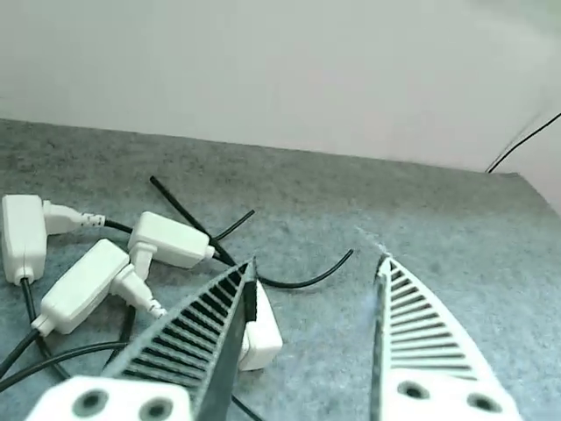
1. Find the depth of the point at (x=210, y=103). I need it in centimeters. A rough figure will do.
Roughly 46 cm from the viewpoint.
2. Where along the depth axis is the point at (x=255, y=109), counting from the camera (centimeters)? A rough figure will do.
Looks like 48 cm.
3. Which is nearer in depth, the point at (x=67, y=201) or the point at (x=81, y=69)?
That would be the point at (x=67, y=201).
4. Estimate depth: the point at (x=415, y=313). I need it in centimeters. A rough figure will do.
10 cm, roughly.
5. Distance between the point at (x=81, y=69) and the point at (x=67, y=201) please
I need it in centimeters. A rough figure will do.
Straight line: 15 cm.
